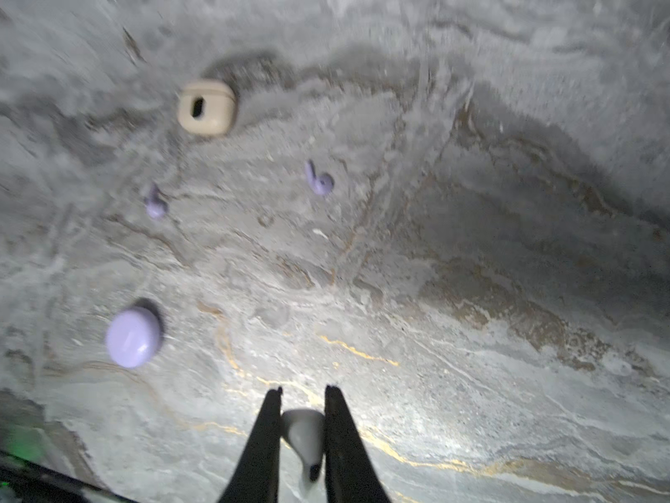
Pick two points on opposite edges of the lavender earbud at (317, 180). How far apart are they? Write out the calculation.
Real size: about 3.0 cm
Opposite edges: (304, 170), (331, 191)
Size in pixels = sqrt((331 - 304)^2 + (191 - 170)^2) = 34 px
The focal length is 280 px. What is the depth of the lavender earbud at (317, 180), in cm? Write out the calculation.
Depth = focal length * real size / size in pixels = 280 * 3.0 / 34 = 24.7 cm
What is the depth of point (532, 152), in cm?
21.1
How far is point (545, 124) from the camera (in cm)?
21.1
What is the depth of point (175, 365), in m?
0.256
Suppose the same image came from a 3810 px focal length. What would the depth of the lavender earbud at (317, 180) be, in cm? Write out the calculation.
Depth = focal length * real size / size in pixels = 3810 * 3.0 / 34 = 336.2 cm
